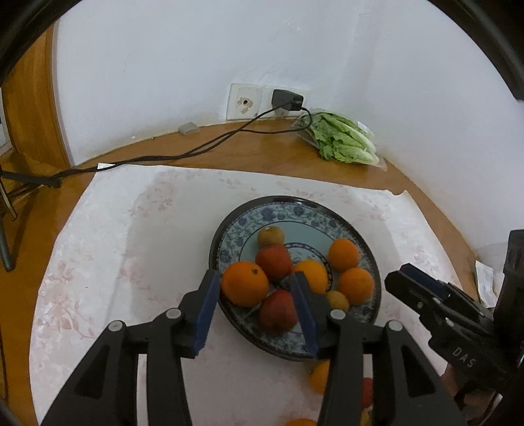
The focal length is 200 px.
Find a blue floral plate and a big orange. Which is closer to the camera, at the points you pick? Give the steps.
Blue floral plate: at (285, 210), depth ≈ 22.9 cm
Big orange: at (245, 283), depth ≈ 13.6 cm
Compare the depths: 13.6 < 22.9
Closer: big orange
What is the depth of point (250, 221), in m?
0.208
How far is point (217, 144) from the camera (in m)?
0.298
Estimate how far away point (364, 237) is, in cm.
24.4
